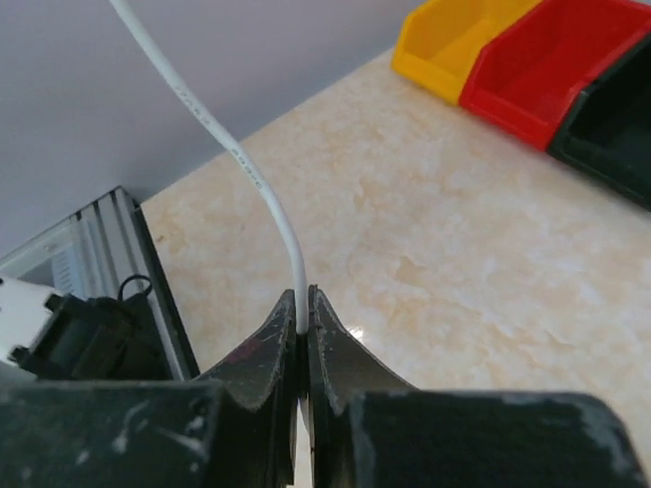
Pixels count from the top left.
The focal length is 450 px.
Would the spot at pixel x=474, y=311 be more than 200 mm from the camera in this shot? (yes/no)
yes
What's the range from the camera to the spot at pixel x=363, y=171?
Roughly 554 mm from the viewpoint.
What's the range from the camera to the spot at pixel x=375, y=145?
Estimated at 571 mm.
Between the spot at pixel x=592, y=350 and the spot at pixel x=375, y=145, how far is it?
Estimated: 332 mm.
